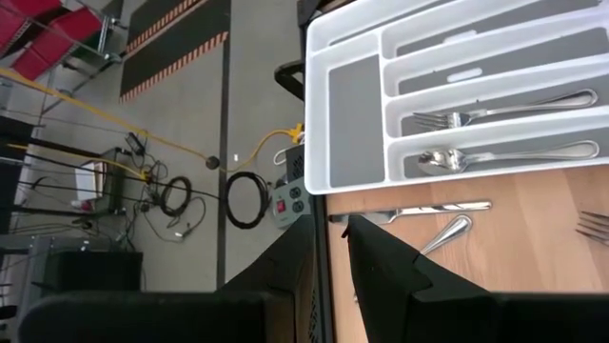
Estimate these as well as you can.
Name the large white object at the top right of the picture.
A cutlery tray
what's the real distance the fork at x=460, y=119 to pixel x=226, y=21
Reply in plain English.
In the real scene, the fork at x=460, y=119 and pixel x=226, y=21 are separated by 7.3 feet, point to point.
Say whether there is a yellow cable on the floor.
Yes, a yellow cable runs across the floor.
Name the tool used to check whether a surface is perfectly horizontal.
A spirit level
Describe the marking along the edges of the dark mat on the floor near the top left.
The dark mat has striped bands along its edges.
